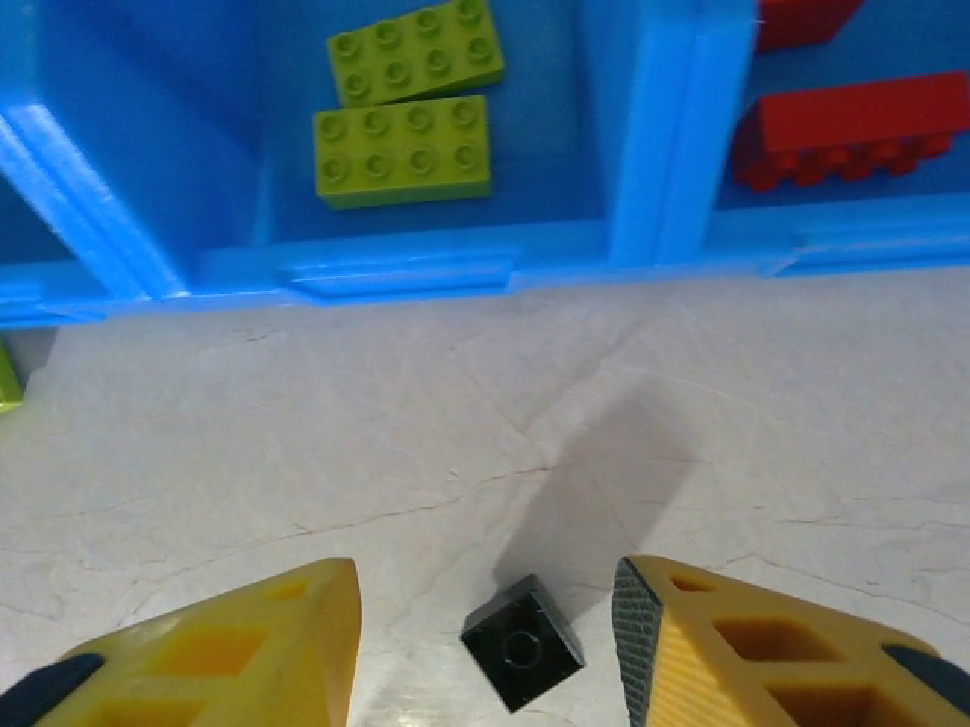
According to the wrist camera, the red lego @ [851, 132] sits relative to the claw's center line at 56 millimeters up.
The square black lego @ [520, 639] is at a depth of 204 millimeters.
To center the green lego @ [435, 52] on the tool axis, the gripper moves 18 millimeters left and 80 millimeters up.
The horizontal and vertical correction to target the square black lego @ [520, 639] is 13 millimeters right and 102 millimeters down.
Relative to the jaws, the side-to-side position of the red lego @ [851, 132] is 117 millimeters right.
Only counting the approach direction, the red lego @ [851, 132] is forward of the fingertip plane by 134 millimeters.
